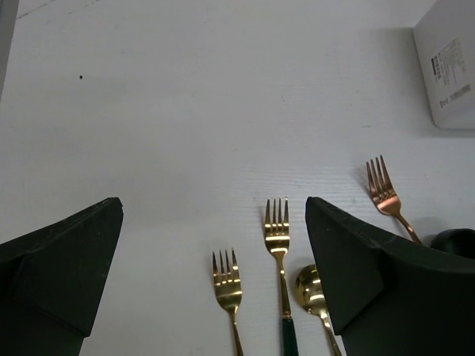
> hmm, the gold fork @ (385, 199)... left of my hand or right?
right
> how far in front of the tool tip is the gold fork @ (385, 199), along the approach
[meters] Digits only.
0.093
